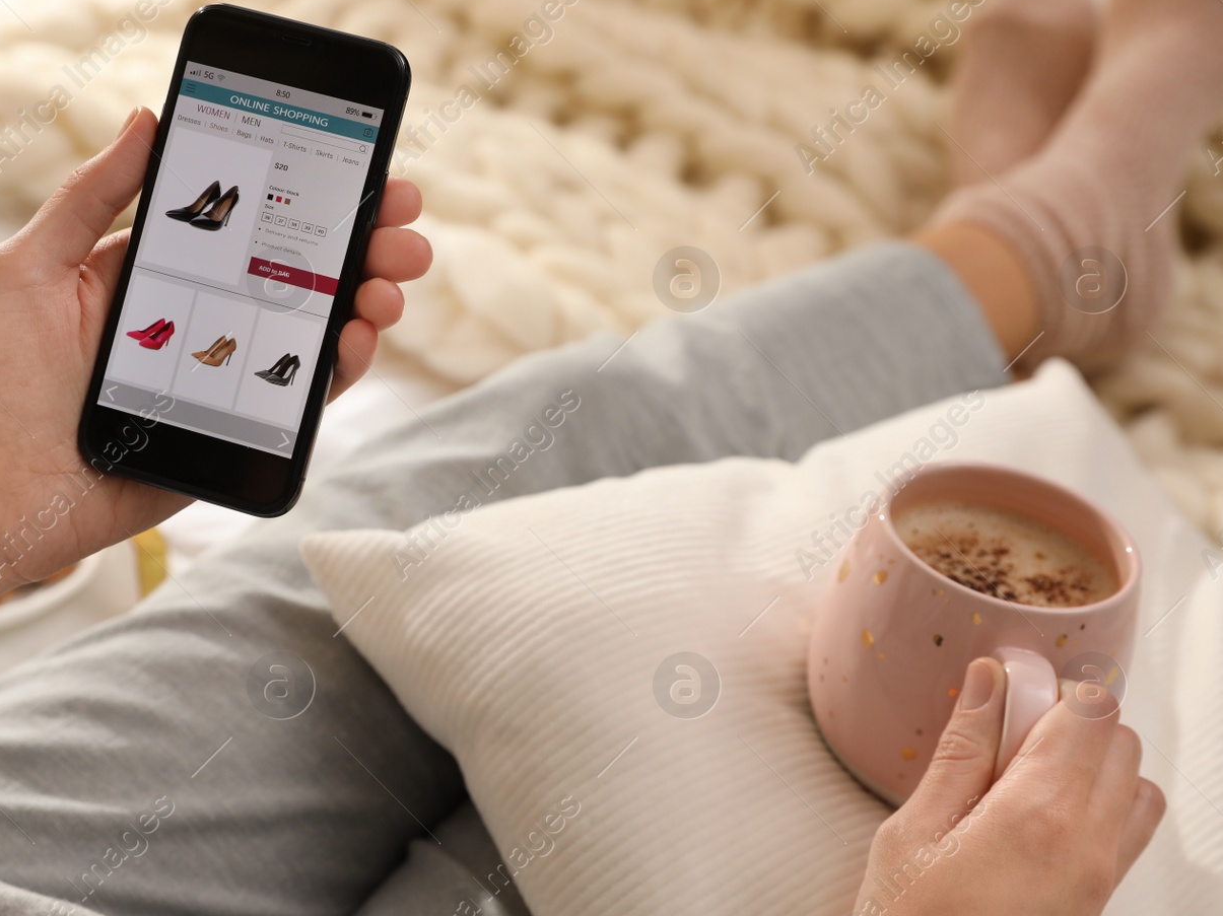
Find the true width of the pink ceramic mug at (952, 624).

3.7 inches.

Compare the depth of the pink ceramic mug at (952, 624) and the smartphone at (245, 259); which is closer to the camera?

The pink ceramic mug.

Please tell me how long the coffee with foam at (1004, 554) is.

2.5 inches.

Measure the width of the smartphone at (245, 259) from the image.

2.7 inches.

Need the smartphone at (245, 259)'s length.

5.8 inches.

